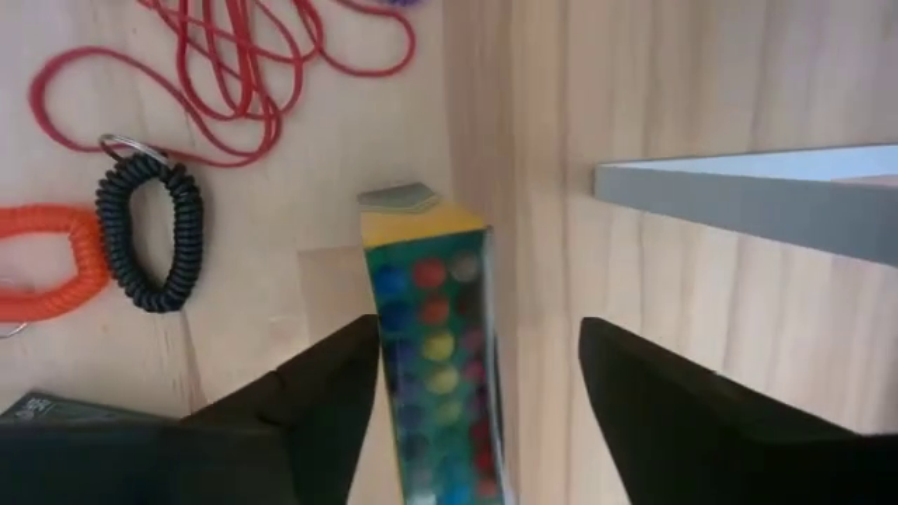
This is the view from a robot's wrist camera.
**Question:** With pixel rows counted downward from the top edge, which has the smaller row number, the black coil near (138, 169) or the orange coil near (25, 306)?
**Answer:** The black coil.

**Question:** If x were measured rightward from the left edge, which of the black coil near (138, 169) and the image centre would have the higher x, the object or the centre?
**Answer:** The centre.

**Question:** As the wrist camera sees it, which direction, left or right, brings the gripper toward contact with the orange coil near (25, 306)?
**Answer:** Left.

